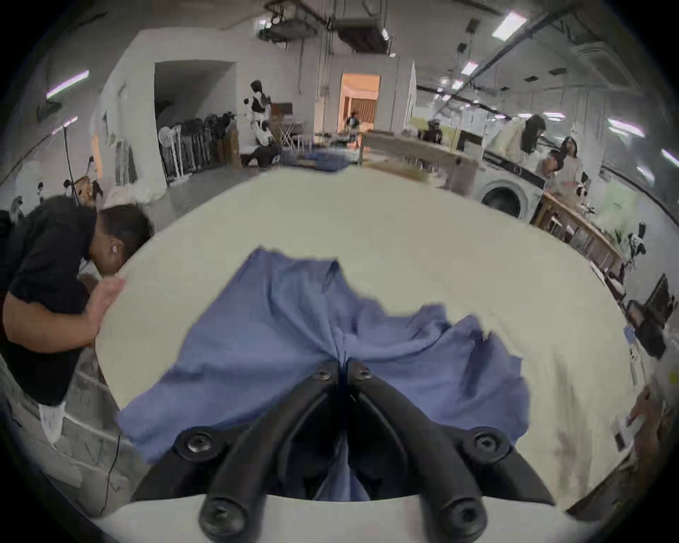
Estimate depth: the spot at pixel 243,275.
11.1 inches
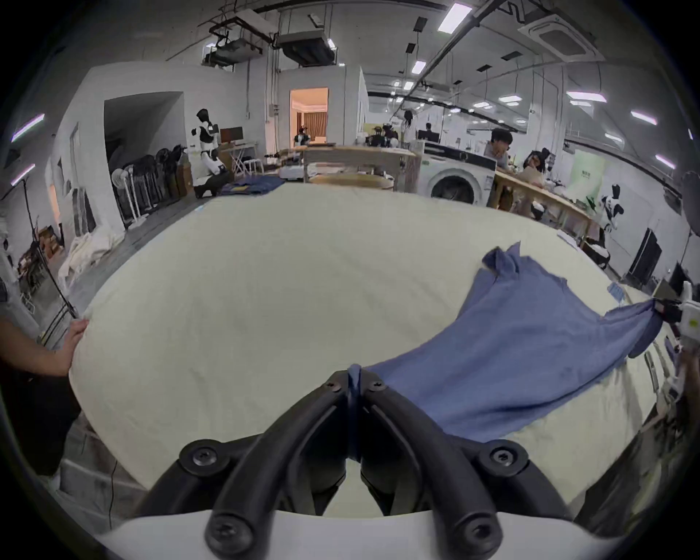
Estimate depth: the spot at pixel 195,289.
12.2 inches
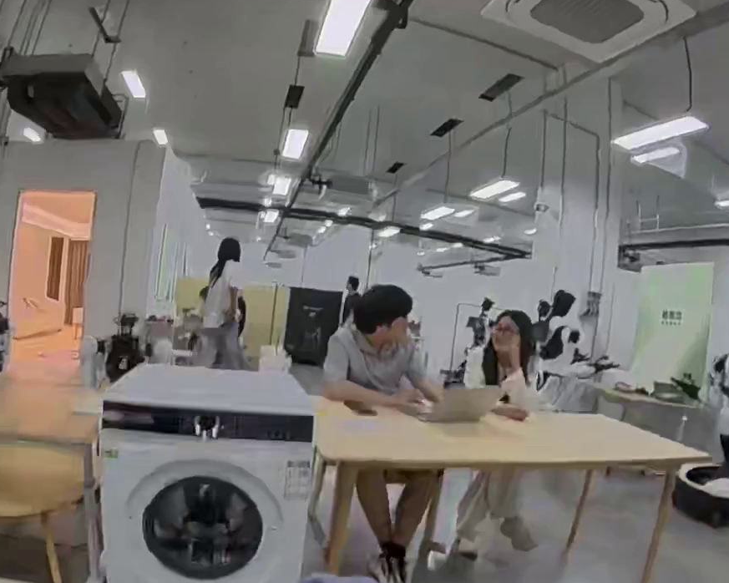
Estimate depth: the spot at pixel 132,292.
220.5 inches
